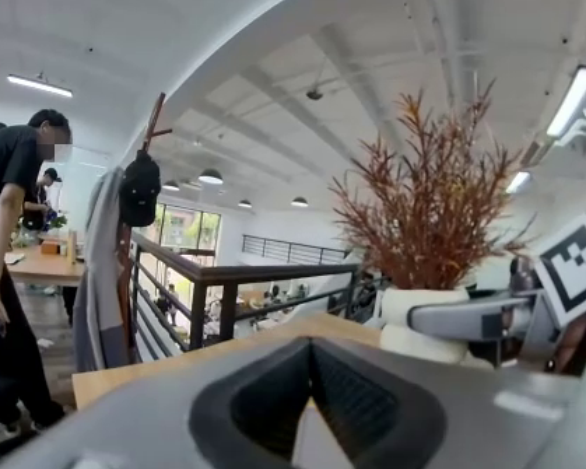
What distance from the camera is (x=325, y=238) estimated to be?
18.565ft

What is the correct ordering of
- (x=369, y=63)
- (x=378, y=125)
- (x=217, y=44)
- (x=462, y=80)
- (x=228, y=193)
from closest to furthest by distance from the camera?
(x=217, y=44) → (x=462, y=80) → (x=369, y=63) → (x=378, y=125) → (x=228, y=193)

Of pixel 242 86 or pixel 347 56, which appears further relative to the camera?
pixel 242 86

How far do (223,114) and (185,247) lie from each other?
374.9 centimetres

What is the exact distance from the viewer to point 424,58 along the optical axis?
66.87 inches

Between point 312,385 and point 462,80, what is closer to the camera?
point 312,385

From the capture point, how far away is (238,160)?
4.934 meters

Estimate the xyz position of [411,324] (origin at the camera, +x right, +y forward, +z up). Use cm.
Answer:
(11.5, 17.8, -8.7)

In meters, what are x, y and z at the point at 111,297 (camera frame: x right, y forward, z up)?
(-0.668, 0.619, -0.231)

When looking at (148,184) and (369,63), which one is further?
(369,63)

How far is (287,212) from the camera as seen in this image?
20.019 feet

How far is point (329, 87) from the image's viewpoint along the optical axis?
8.134ft

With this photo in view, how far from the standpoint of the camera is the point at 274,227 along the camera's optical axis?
6161mm

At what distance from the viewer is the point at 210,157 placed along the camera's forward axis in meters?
5.048

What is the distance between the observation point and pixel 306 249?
577.4 cm

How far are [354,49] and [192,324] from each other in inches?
117.88

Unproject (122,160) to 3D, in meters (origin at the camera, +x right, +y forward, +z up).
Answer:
(-2.989, 2.998, 1.294)

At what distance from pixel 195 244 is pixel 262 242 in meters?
1.959

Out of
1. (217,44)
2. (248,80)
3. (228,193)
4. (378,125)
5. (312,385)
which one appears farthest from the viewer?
(228,193)

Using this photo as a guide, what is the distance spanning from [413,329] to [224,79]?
1.551 m

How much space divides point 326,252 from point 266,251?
5.821ft

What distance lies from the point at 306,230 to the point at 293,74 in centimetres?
393.1

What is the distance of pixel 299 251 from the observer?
5838mm
